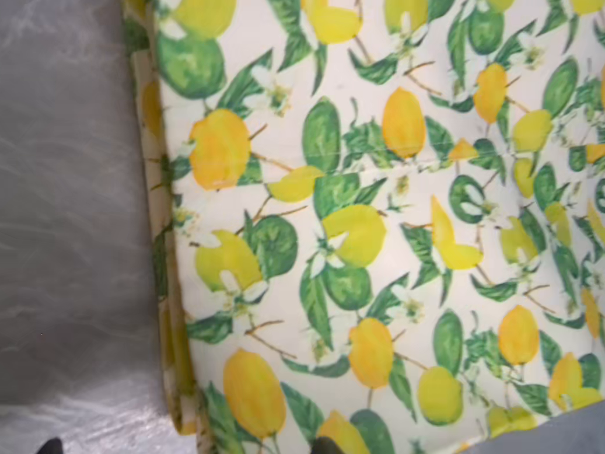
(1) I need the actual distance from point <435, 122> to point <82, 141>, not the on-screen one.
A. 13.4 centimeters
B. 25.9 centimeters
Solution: A. 13.4 centimeters
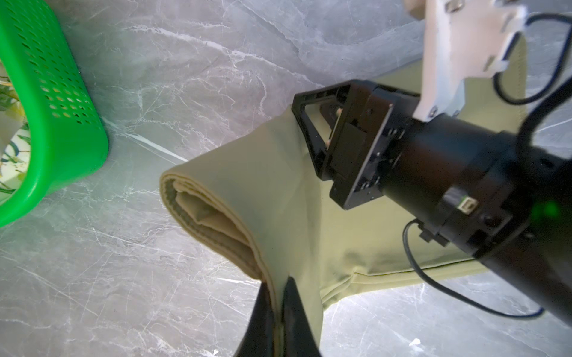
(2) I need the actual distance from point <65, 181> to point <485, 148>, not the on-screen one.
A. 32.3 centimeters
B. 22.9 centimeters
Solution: A. 32.3 centimeters
